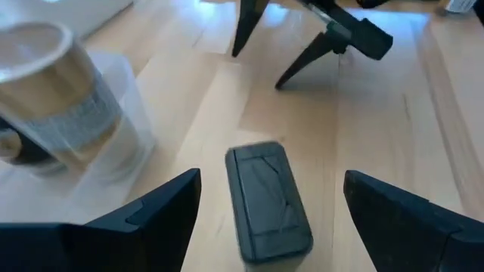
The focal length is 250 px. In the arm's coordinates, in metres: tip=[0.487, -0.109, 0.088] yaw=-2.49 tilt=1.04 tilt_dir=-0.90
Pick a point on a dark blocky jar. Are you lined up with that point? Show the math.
Dark blocky jar: at (266, 199)
Where the gripper would land if lowered vertically: (266, 184)
Offset right in the picture ≈ -0.001 m
Offset up in the picture ≈ -0.008 m
Picture right, in the arm's axes = (cos(yaw), sin(yaw)) = (cos(-2.49), sin(-2.49)) = (-0.795, -0.606)
Picture up, in the arm's axes = (-sin(yaw), cos(yaw)) = (0.606, -0.795)
Move = offset right × picture right + offset up × picture up = -0.001 × (-0.795, -0.606) + (-0.008) × (0.606, -0.795) = (-0.004, 0.007) m
Goal = tip + move = (0.487, -0.109) + (-0.004, 0.007) = (0.483, -0.102) m
Length of the move = √((-0.004)² + 0.007²) = 0.008 m
Lined up (within 0.02 m)? 0.008 < 0.02, so yes
